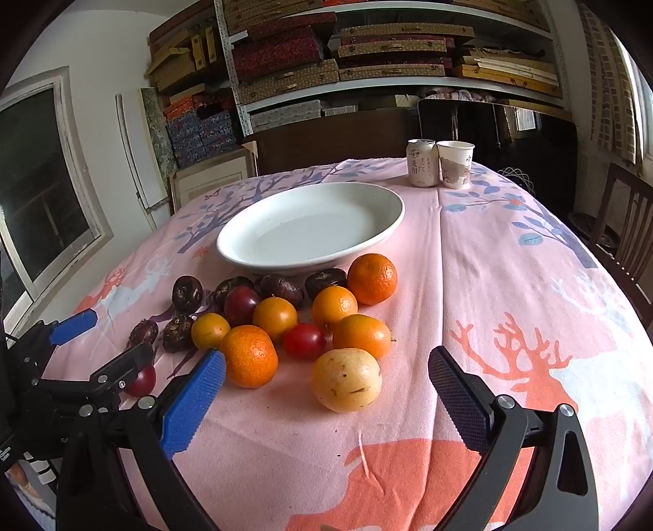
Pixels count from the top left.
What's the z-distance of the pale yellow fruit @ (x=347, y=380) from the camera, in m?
The pale yellow fruit @ (x=347, y=380) sits about 0.130 meters away.
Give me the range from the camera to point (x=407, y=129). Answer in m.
Somewhere near 1.027 meters.
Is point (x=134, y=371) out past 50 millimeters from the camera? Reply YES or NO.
YES
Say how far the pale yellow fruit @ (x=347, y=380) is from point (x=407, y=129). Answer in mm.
Just about 1246 millimeters.
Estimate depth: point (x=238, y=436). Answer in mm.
The camera is 138 millimeters from point (x=238, y=436).
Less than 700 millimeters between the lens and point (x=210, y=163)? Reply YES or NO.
NO
